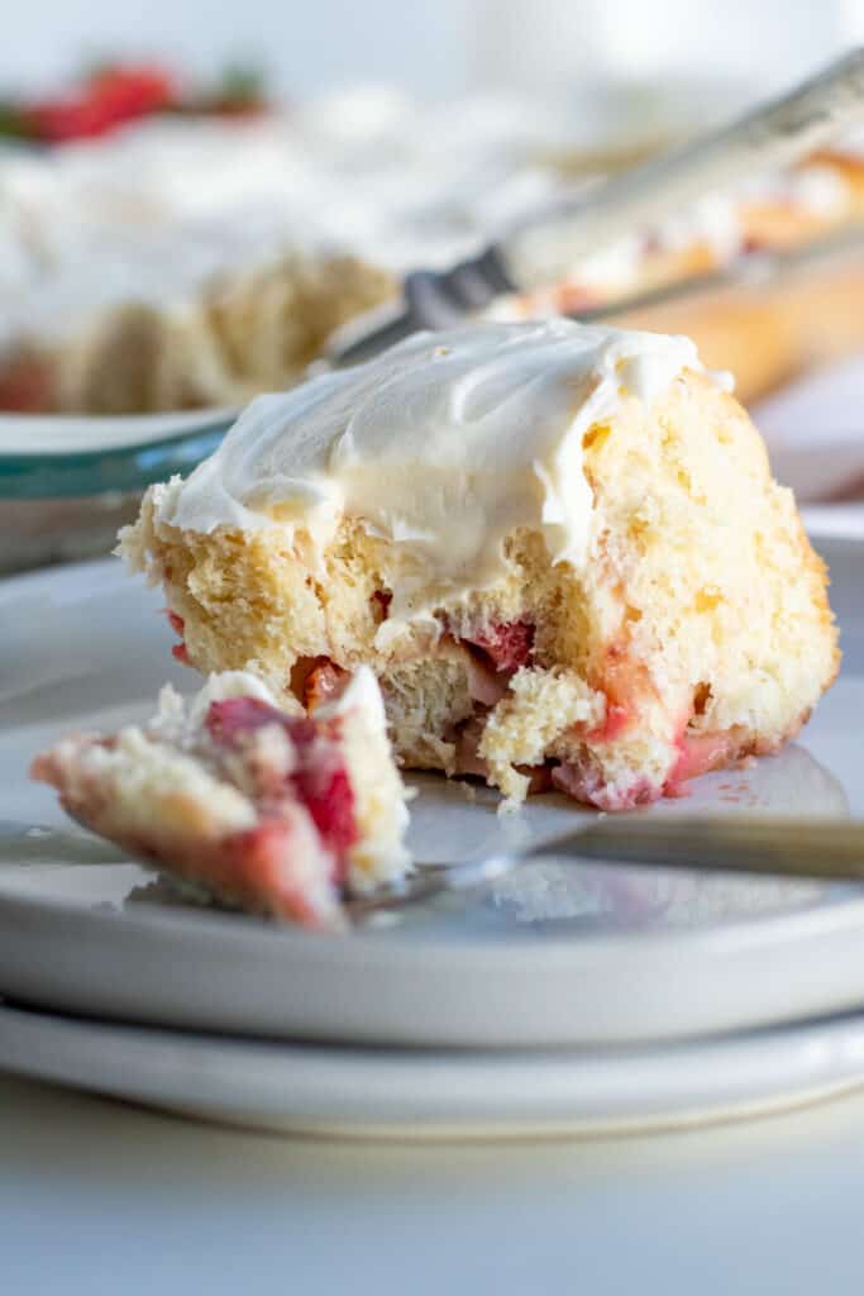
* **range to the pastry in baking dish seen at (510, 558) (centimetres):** 35.6
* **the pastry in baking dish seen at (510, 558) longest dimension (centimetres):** 8.6
